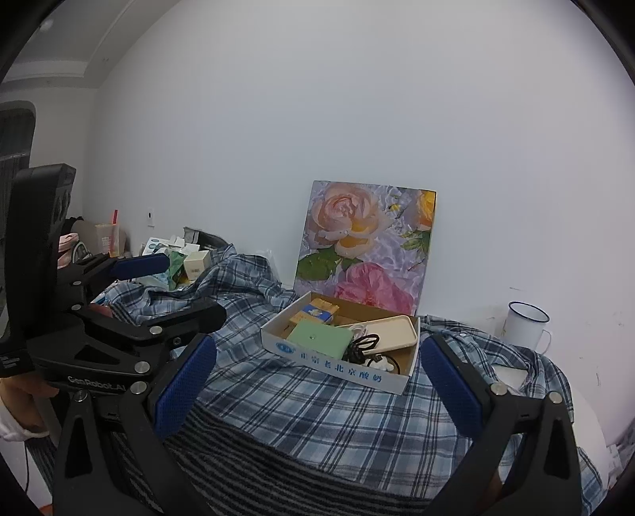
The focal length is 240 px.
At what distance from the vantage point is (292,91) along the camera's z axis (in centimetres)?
57.3

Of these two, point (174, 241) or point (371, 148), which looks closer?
point (371, 148)

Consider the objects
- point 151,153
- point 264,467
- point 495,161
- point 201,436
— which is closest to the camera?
point 264,467

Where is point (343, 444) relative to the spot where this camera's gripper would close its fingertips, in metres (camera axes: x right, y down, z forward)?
(0.029, 0.164, 0.089)

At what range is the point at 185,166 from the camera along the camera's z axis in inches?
31.37

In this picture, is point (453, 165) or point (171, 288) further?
point (171, 288)

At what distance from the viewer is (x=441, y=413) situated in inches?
10.02

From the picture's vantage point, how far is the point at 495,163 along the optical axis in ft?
1.355

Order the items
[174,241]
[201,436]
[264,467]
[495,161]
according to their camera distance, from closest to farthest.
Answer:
[264,467]
[201,436]
[495,161]
[174,241]

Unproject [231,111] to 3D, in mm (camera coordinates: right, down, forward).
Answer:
(-286, -514, 668)

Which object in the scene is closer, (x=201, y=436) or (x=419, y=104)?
(x=201, y=436)

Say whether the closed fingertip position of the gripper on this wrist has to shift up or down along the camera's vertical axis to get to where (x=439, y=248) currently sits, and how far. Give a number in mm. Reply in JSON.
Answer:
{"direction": "up", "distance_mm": 75}

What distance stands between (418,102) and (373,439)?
65.9 cm

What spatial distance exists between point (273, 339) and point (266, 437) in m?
0.166

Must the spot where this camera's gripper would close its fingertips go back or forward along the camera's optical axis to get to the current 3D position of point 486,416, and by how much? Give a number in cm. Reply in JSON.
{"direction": "back", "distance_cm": 7.8}

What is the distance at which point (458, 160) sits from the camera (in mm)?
451

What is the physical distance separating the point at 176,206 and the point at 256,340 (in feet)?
2.469

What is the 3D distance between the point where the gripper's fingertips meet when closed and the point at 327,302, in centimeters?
34.2

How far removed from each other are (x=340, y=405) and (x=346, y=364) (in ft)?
0.197

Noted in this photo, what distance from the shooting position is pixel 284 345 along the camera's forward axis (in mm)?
359

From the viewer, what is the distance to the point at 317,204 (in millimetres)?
586

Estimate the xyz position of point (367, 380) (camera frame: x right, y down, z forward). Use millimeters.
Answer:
(71, 163, 311)

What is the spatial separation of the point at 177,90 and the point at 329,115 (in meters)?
0.813

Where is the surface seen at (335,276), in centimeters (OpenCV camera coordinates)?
(4.4, 2.6, 55.9)

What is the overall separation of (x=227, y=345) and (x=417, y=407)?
1.035 ft

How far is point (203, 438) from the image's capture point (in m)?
0.193

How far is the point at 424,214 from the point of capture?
0.476m
